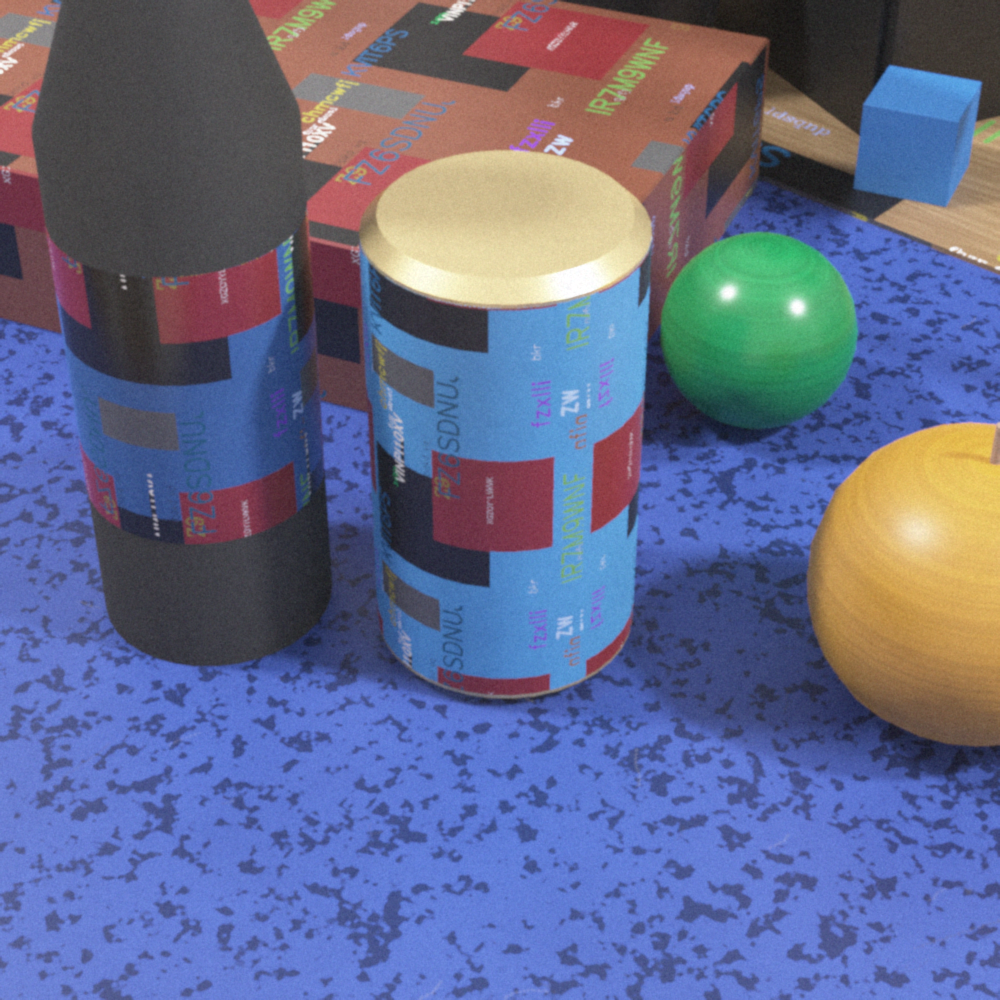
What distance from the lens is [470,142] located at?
618mm

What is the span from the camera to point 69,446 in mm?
589

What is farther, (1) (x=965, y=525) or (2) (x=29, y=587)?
(2) (x=29, y=587)

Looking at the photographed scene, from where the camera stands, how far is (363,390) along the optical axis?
0.60 metres

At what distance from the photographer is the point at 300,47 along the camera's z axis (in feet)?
2.20

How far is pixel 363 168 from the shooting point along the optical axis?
605 mm

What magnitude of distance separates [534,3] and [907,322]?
0.17 m

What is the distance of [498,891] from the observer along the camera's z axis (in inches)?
17.84

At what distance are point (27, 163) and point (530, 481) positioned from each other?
23.3cm

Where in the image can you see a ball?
(758,330)

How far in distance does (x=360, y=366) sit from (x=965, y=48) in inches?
10.87

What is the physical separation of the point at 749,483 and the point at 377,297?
16.6 centimetres

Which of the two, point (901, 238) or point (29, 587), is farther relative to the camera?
point (901, 238)

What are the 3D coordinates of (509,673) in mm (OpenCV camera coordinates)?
(2, 42, 492)

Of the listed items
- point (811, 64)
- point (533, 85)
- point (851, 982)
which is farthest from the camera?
point (811, 64)

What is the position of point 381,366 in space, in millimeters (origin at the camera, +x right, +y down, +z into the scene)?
(-27, -30, 456)

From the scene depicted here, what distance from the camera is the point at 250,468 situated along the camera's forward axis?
1.574 feet

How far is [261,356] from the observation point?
1.523 ft
